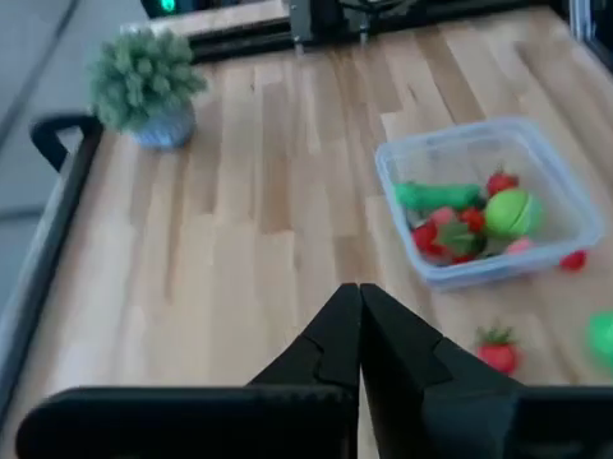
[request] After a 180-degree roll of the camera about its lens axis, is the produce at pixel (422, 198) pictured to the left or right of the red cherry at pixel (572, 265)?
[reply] right
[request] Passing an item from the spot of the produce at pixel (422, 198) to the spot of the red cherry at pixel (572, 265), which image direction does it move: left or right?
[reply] right
